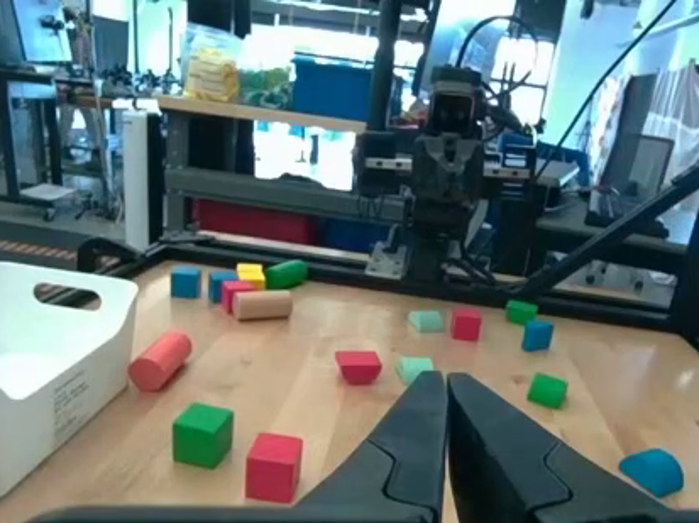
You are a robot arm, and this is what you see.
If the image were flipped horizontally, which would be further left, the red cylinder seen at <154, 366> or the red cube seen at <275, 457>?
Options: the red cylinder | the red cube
the red cube

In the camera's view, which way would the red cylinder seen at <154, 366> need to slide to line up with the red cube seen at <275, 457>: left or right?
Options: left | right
right

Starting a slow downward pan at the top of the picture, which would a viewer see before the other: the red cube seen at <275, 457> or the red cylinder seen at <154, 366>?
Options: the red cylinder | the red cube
the red cylinder

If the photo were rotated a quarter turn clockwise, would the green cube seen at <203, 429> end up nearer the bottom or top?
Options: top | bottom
top

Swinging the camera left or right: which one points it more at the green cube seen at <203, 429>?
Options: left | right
left

